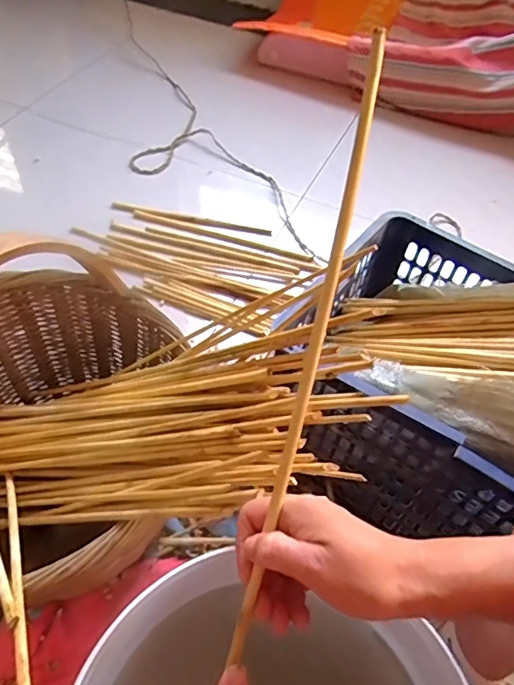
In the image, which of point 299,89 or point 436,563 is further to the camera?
point 299,89

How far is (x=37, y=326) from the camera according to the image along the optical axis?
785 millimetres

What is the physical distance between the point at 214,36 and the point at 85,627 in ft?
5.37

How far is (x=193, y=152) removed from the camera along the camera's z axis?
1.40 meters

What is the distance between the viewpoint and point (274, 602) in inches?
13.76

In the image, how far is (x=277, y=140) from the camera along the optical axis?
1716mm

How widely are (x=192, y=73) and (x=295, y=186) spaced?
47.4 cm

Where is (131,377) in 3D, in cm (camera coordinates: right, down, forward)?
(-15.1, 4.2, 63.8)

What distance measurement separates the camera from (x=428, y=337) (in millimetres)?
704

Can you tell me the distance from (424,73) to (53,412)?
4.311 feet

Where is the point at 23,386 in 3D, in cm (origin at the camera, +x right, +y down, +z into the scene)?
(-36.4, 6.8, 82.8)

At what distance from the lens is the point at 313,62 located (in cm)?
157.4

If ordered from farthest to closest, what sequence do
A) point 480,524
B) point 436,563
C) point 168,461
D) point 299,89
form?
point 299,89, point 480,524, point 168,461, point 436,563

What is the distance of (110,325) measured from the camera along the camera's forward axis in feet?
2.52

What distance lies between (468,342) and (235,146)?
1.33 metres

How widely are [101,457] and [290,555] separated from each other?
1.076ft

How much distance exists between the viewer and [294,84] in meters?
1.65

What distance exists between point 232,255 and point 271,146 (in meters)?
0.78

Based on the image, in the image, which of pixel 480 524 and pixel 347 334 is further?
pixel 347 334

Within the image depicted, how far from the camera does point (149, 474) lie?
52.7 centimetres

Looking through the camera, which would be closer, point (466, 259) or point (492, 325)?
point (492, 325)

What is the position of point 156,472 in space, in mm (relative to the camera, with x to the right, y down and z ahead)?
(-99, 128, 524)

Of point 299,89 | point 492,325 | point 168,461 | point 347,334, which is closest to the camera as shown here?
point 168,461
